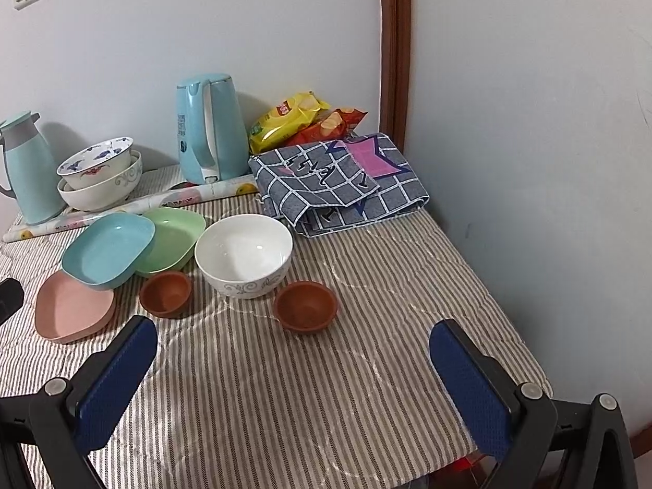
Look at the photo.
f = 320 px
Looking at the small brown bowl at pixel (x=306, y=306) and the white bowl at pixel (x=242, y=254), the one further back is the white bowl.
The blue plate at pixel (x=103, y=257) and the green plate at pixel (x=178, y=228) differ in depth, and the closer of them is the blue plate.
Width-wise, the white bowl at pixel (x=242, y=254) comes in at 0.121 metres.
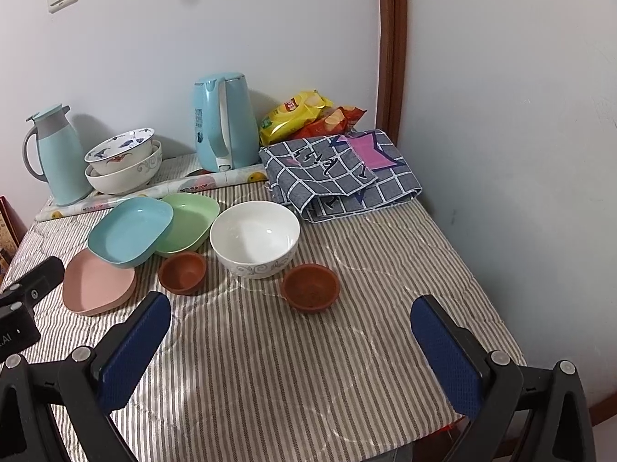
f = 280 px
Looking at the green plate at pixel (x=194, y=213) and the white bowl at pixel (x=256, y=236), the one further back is the green plate.
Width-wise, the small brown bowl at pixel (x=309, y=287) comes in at 0.071 metres.
